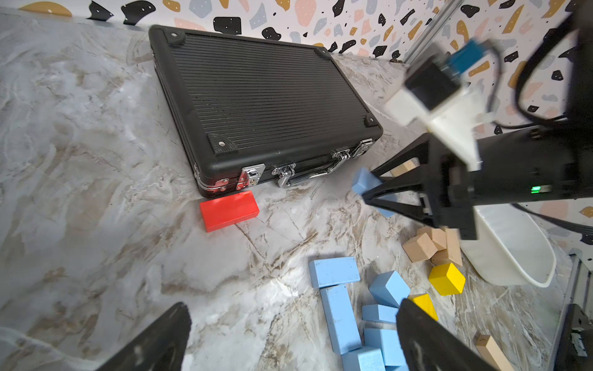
the ribbed black case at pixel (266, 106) separation from fingertips ... 229 millimetres
